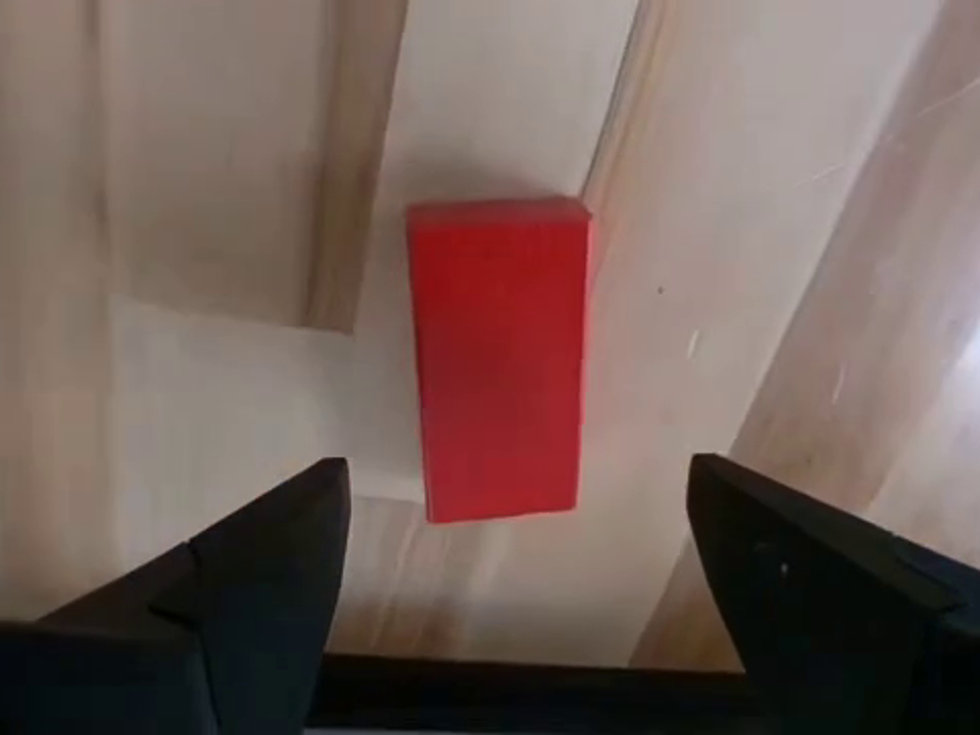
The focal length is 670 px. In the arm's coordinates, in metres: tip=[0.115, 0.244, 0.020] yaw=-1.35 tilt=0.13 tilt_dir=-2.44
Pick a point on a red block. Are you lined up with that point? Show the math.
Red block: at (501, 358)
Where the gripper would land: (516, 428)
Error right in the picture ≈ -0.004 m
Error up in the picture ≈ 0.015 m
Picture right, in the arm's axes = (cos(yaw), sin(yaw)) = (cos(-1.35), sin(-1.35)) = (0.219, -0.976)
Picture up, in the arm's axes = (-sin(yaw), cos(yaw)) = (0.976, 0.219)
Move = error right × picture right + error up × picture up = -0.004 × (0.219, -0.976) + 0.015 × (0.976, 0.219) = (0.014, 0.007) m
Target = tip + move = (0.115, 0.244) + (0.014, 0.007) = (0.129, 0.251) m
Distance to move = √(0.014² + 0.007²) = 0.016 m
Lined up (within 0.02 m)? 0.016 < 0.02, so yes
